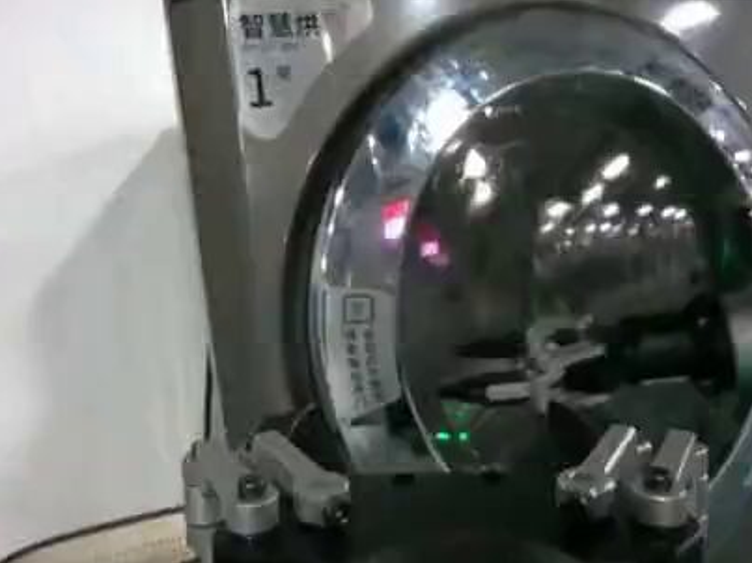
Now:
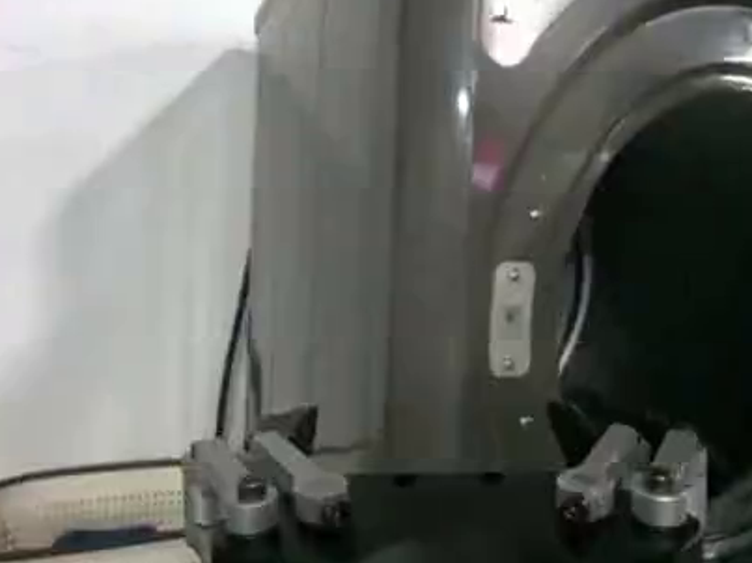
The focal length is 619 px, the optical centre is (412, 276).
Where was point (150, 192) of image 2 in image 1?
[110, 274]
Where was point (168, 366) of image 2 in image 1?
[154, 424]
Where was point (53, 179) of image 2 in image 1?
[23, 280]
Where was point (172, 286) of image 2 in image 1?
[145, 352]
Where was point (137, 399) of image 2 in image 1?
[130, 459]
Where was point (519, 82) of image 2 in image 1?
[287, 150]
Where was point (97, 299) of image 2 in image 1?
[80, 376]
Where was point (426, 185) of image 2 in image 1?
[224, 249]
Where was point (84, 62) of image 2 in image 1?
[33, 173]
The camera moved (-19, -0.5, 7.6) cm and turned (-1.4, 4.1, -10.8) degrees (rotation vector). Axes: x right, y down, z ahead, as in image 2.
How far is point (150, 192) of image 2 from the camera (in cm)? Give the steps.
Match in image 1: (110, 274)
Lens distortion: small
With the camera's turn undone = (110, 274) rotated by (1.4, -4.1, 10.8) degrees = (60, 195)
Disparity in x = 60 - 150 = -90 px
Pixels from centre = 60 - 412 = -352 px
Depth = (focal length · move right - pixels from centre · move ahead) / disparity = (619 · (-19) - (-352) · 7.6) / (-90) = (-11761 - (-2675.2)) / (-90) = -9085.8 / (-90) = 101.0 cm
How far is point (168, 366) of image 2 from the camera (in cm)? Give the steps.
Match in image 1: (154, 424)
Lens distortion: small
With the camera's turn undone = (154, 424) rotated by (1.4, -4.1, 10.8) degrees = (79, 356)
Disparity in x = 79 - 168 = -89 px
Pixels from centre = 79 - 412 = -333 px
Depth = (focal length · move right - pixels from centre · move ahead) / disparity = (619 · (-19) - (-333) · 7.6) / (-89) = (-11761 - (-2530.8)) / (-89) = -9230.2 / (-89) = 103.7 cm
